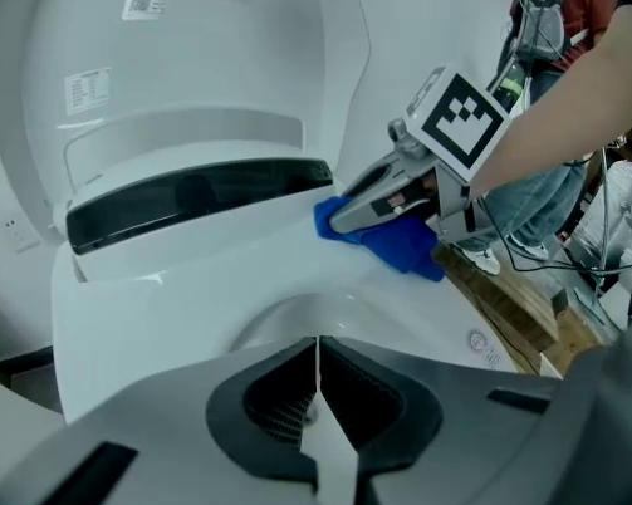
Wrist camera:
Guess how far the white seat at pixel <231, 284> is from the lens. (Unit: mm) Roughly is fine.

167

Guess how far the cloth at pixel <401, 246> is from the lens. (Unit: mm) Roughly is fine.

199

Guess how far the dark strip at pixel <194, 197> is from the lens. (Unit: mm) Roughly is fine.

149

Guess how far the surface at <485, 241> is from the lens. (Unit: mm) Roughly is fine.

653

